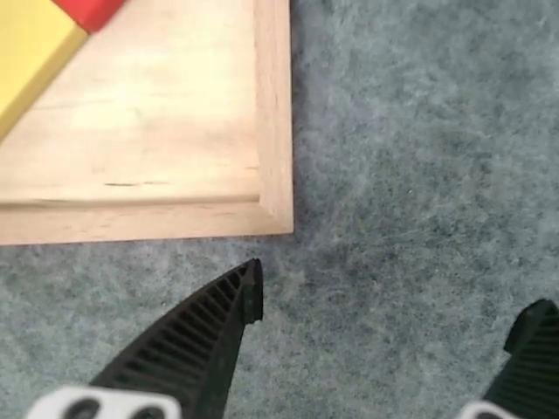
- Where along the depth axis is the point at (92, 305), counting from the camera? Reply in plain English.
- From the viewpoint of this photo, the point at (92, 305) is 13.2 centimeters away.
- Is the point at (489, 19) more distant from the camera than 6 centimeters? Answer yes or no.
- yes
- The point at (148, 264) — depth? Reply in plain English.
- In this image, the depth of the point at (148, 264) is roughly 13.2 centimeters.
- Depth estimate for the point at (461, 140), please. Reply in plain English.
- In camera coordinates, the point at (461, 140) has a depth of 13.4 centimeters.
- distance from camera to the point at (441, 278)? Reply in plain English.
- The point at (441, 278) is at a depth of 14.2 centimeters.
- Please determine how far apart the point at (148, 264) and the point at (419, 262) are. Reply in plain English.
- The Euclidean distance from the point at (148, 264) to the point at (419, 262) measures 9.4 centimeters.
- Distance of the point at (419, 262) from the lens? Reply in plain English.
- Relative to the camera, the point at (419, 262) sits at a depth of 14.0 centimeters.
